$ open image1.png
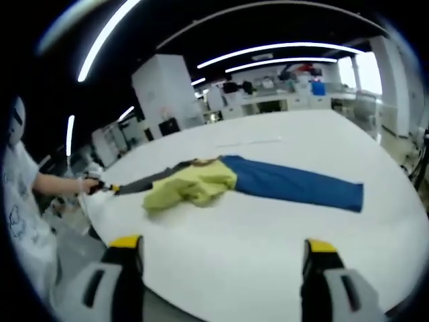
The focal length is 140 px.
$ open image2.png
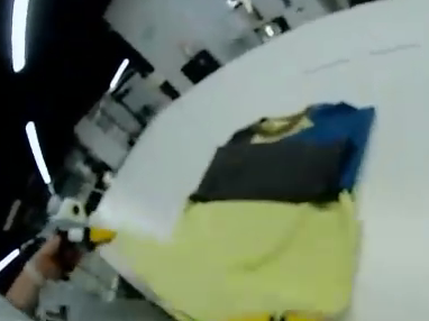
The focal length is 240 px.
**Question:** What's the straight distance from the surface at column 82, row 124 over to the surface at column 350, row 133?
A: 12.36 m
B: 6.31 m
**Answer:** B

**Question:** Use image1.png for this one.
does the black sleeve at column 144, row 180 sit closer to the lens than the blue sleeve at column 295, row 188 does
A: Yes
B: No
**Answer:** B

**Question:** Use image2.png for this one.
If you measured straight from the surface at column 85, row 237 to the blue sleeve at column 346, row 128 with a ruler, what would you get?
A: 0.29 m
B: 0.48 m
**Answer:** B

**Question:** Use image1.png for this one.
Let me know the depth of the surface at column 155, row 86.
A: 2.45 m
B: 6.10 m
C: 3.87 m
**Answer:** A

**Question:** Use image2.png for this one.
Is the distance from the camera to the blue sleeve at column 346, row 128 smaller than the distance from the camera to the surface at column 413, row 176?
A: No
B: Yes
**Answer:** A

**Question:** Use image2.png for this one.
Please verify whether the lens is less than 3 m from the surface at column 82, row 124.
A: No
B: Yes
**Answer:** A

